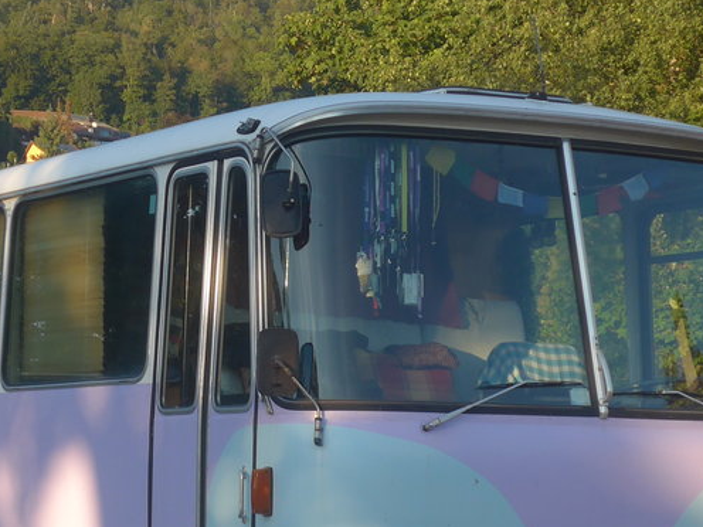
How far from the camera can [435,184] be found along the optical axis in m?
8.60

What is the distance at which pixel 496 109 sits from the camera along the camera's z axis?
8.81m

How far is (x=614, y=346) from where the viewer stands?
882 centimetres

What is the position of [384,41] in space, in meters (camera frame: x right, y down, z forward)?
(0.79, -5.37, 52.44)

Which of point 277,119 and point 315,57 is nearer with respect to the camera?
point 277,119

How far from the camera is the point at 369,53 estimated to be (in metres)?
53.1

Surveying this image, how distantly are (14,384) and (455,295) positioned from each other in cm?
273

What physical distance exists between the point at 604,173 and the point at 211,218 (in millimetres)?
1666

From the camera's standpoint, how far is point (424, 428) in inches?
323

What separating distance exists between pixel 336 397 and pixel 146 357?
1.27m

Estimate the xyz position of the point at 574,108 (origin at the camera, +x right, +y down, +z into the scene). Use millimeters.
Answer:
(947, -659, 9270)

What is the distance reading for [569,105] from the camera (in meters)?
9.25

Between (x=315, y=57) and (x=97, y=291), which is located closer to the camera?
(x=97, y=291)

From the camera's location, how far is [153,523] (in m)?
8.87

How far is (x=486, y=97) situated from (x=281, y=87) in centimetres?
4888

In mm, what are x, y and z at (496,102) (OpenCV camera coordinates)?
(599, -665, 8993)

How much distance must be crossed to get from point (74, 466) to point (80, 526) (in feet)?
0.93

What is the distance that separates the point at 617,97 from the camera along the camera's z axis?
38701 mm

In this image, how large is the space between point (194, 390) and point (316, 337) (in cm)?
75

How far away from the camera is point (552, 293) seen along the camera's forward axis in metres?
8.67

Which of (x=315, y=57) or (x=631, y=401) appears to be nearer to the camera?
(x=631, y=401)
